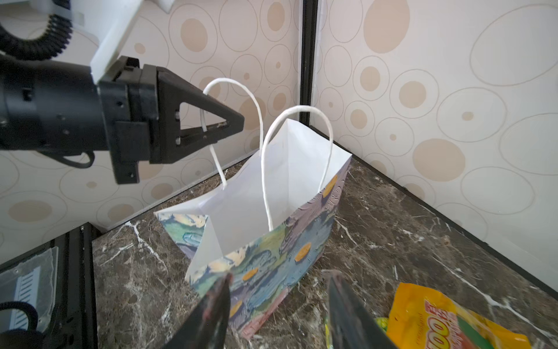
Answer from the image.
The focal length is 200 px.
Toward the yellow packet @ 429,321: must the paper bag @ 283,255 shift left or right in the frame?
right
If the paper bag @ 283,255 were slid to the yellow packet @ 429,321, which way would it move in the image, down or up?
down
